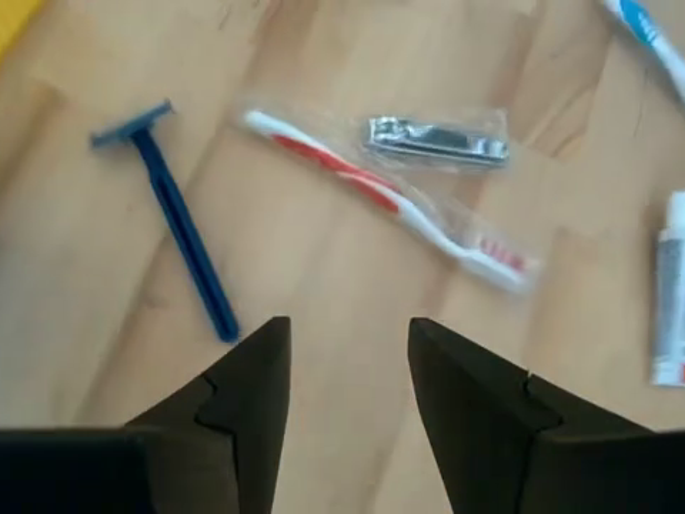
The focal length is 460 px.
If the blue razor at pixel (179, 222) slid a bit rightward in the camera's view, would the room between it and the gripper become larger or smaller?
smaller

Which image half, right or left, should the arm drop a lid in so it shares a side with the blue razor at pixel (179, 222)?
left

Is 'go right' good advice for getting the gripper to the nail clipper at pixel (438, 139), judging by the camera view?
yes

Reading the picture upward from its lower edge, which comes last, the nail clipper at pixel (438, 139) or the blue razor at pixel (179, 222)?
the nail clipper

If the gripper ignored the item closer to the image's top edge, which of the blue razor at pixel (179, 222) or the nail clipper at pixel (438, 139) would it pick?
the blue razor

